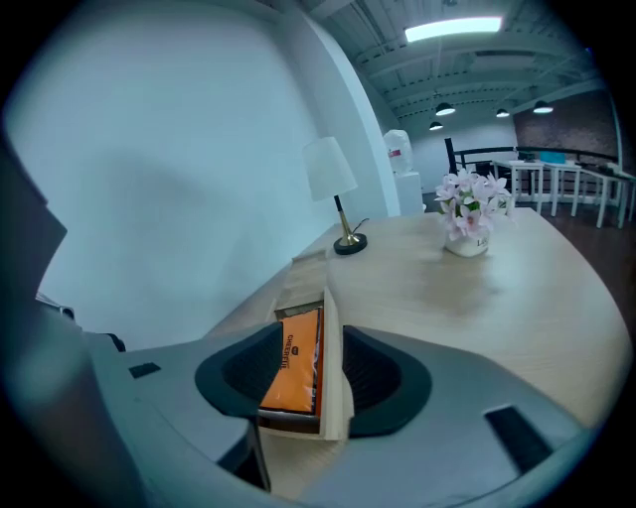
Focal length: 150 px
Q: does the camera sit more than 13 centimetres from the surface at [252, 340]
Answer yes or no.
A: no
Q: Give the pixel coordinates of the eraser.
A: no eraser in this image
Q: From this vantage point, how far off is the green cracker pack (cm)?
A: green cracker pack not found
